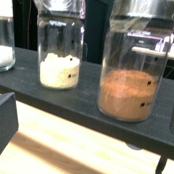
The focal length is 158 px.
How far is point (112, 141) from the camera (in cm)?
43.9
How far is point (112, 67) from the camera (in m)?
0.141
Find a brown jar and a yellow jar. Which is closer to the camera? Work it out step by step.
Brown jar: pixel (132, 83), depth: about 13.6 cm
Yellow jar: pixel (61, 54), depth: about 18.8 cm
Depths: 13.6 < 18.8
Closer to the camera: brown jar
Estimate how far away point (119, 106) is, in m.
0.147
